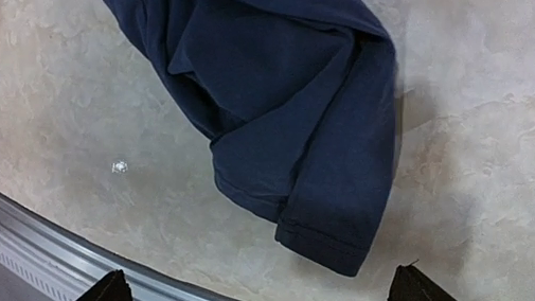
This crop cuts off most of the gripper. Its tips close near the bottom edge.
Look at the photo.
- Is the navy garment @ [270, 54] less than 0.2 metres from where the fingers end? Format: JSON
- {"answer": true}
